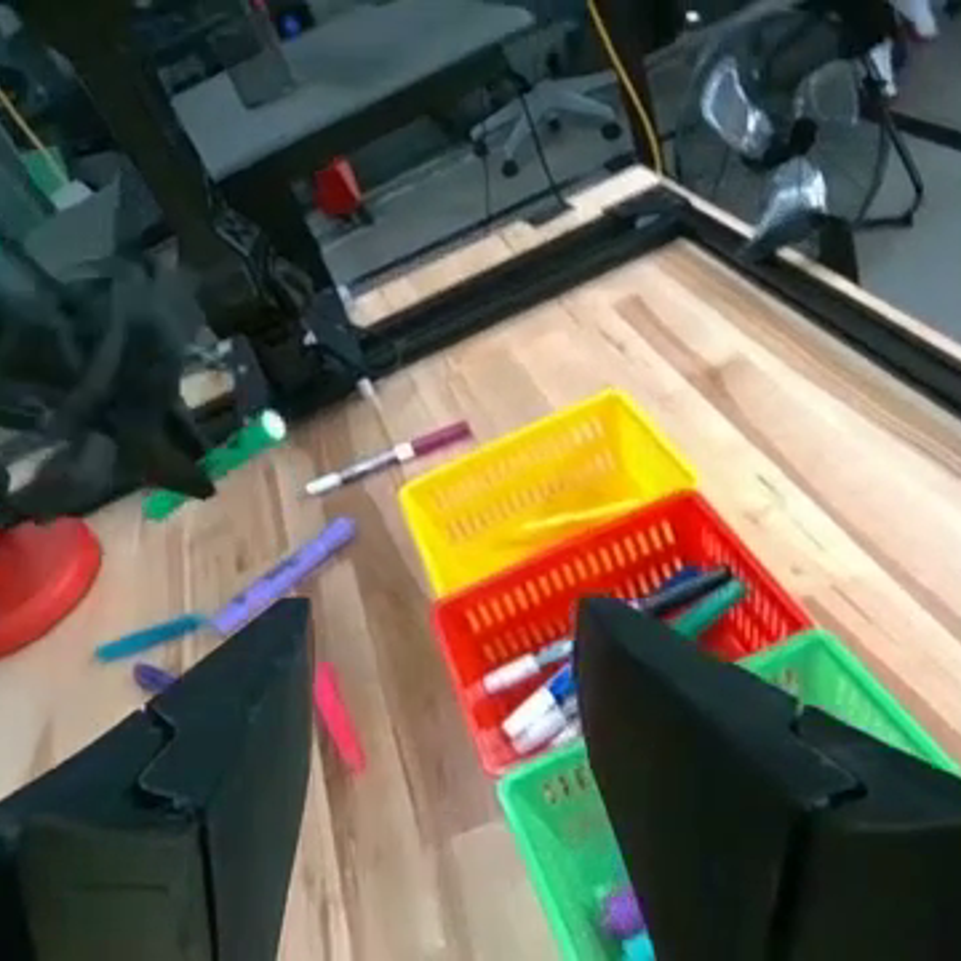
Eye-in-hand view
(1) Tell me: which way should the gripper move sideways to avoid the green basket @ column 548, row 791, left or right?
A. right
B. left
Solution: B
(2) Compared to the green basket @ column 548, row 791, which way vertically is the red basket @ column 505, row 615 in the image, down or up?
A. up
B. down
Solution: A
(3) Holding the red basket @ column 505, row 615 in place, does the gripper have to shift left to align with it horizontally?
A. No
B. Yes
Solution: A
(4) Assess: does a 20 centimetres forward motion of the gripper take the fingertips past the red basket @ column 505, row 615?
A. No
B. Yes
Solution: A
